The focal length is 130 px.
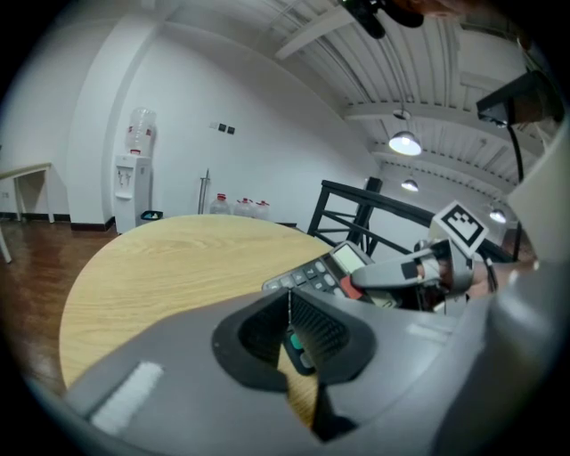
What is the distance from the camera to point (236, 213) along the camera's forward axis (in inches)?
69.92

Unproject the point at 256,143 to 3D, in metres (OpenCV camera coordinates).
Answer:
(-0.389, -1.099, 1.649)

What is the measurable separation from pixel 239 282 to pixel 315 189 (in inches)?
107.58

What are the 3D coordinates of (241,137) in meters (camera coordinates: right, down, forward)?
(-0.558, -1.112, 1.500)

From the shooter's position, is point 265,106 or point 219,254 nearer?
point 219,254

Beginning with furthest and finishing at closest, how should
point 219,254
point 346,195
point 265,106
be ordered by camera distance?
point 265,106, point 346,195, point 219,254

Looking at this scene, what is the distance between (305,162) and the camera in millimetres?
2255

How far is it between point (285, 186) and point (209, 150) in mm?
1276

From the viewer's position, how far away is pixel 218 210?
1575 millimetres

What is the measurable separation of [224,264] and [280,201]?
2.128 metres

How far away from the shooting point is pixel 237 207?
68.72 inches

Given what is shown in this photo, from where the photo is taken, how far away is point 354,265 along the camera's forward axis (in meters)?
0.178

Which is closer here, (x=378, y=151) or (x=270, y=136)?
(x=270, y=136)

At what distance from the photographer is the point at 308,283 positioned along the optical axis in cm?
17.2

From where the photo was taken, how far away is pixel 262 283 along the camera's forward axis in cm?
20.4

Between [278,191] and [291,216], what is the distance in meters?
0.637

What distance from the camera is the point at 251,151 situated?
5.447 ft
